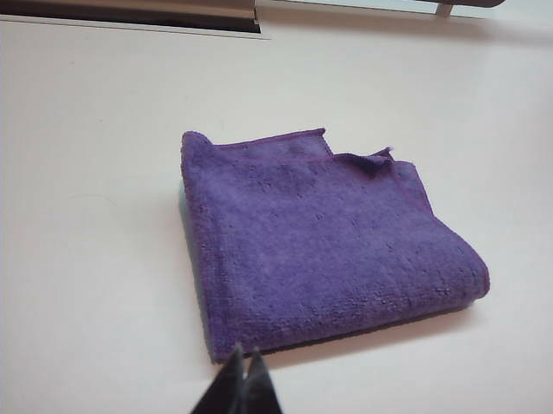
For this image, determine the depth of the surface at [136, 397].

approx. 17.6cm

the cloth seen at [320, 237] vs the surface at [235, 109], which is further away

the surface at [235, 109]

If you stretched a string from the cloth seen at [320, 237] straight to the surface at [69, 125], how long would it be?

approx. 22.1cm

